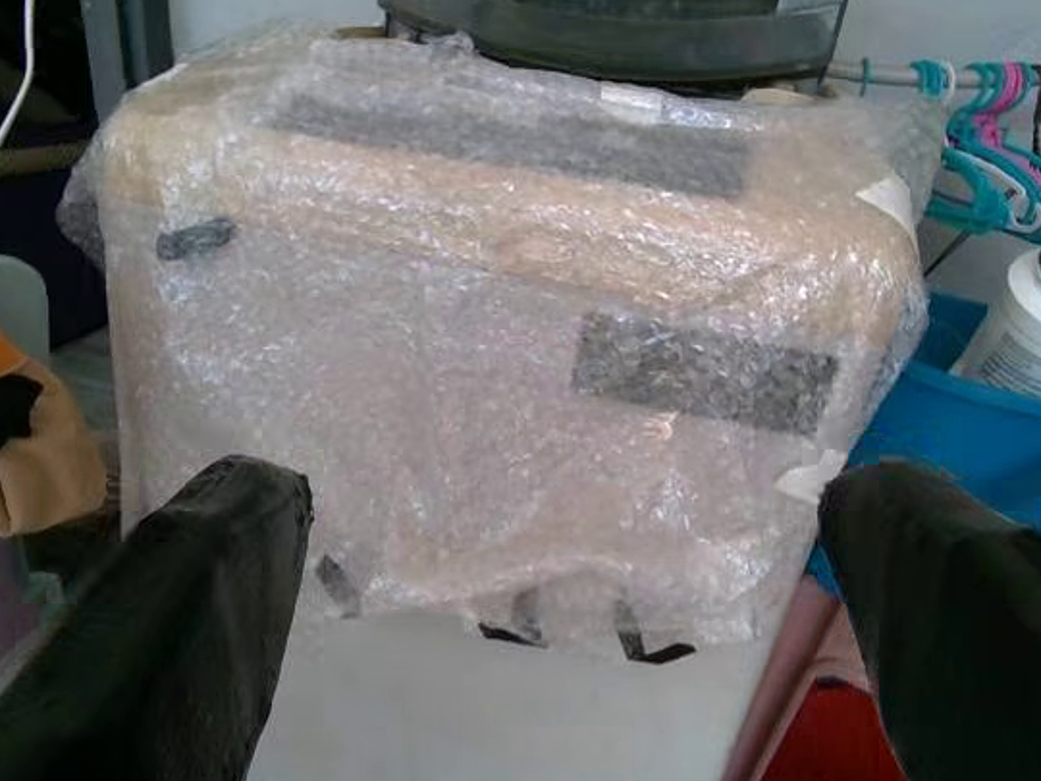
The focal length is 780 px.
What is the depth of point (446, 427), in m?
0.47
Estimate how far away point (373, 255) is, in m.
0.44
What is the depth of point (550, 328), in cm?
43.6
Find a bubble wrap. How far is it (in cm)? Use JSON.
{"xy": [544, 319], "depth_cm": 43.4}
